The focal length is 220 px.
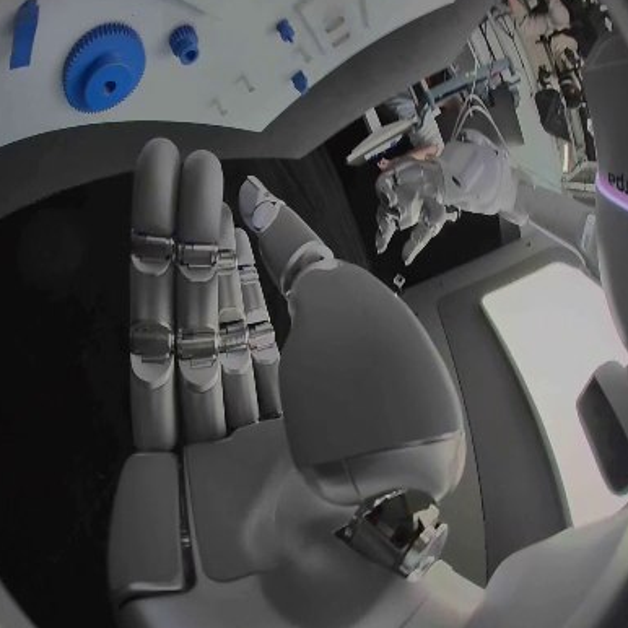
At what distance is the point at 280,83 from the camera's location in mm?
235

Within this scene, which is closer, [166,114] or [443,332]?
[166,114]

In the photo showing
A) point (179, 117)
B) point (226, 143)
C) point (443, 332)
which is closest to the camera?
point (179, 117)

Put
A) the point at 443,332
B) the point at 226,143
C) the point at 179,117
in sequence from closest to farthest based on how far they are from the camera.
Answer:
1. the point at 179,117
2. the point at 226,143
3. the point at 443,332

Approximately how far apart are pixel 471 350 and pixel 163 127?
2.24m

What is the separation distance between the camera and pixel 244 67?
16.8 centimetres

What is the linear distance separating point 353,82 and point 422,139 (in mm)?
1604

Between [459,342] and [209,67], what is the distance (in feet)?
7.50

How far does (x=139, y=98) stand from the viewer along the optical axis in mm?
114

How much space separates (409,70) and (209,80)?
0.50 metres

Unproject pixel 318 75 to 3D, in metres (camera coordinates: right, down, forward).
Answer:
(0.013, -0.295, 0.260)

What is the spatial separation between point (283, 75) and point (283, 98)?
0.209 feet

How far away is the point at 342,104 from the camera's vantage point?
1.463 feet

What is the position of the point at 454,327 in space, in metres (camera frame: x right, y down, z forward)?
(1.421, 0.135, 1.981)

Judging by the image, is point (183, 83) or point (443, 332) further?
point (443, 332)

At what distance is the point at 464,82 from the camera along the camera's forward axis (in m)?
0.77

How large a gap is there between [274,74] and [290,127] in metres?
0.24

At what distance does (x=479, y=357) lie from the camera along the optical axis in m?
1.61

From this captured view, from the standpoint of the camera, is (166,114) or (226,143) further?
(226,143)

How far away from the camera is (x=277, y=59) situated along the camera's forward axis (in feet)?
0.60

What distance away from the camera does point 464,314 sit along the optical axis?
2.01 m

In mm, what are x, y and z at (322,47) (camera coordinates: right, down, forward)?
(18, -261, 190)

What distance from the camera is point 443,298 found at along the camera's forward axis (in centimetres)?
235.2
